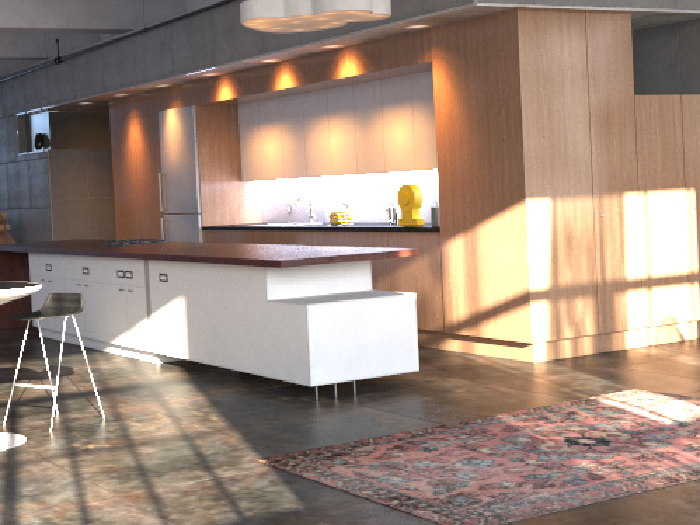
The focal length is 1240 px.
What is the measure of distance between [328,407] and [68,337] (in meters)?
5.00

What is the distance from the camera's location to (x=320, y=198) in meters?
13.5

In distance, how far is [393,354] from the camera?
8714 millimetres

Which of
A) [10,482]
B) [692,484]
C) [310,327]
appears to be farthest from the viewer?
[310,327]

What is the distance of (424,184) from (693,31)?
2.77m

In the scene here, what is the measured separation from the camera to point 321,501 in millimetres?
5747

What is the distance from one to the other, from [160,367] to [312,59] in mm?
3492

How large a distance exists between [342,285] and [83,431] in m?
2.34

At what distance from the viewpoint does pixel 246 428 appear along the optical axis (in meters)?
7.54

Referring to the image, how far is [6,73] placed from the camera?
18219mm

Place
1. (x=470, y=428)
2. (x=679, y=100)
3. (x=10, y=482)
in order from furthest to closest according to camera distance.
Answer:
1. (x=679, y=100)
2. (x=470, y=428)
3. (x=10, y=482)

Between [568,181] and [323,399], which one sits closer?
[323,399]

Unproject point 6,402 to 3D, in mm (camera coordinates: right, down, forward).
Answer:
(-2488, 1013, 8875)

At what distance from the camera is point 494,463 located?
20.8 ft

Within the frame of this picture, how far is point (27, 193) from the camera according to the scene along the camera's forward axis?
17.8 metres

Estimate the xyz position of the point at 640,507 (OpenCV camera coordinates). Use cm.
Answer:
(124, 105, 547)

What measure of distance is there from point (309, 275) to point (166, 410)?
57.4 inches

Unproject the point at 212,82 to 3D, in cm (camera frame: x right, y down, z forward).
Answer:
(-154, -201, 1375)

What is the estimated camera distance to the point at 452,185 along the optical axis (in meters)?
10.3

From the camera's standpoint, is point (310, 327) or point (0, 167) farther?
point (0, 167)

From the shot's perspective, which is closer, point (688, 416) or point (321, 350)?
point (688, 416)

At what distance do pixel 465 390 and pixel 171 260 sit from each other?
2637 millimetres

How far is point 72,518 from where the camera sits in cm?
560
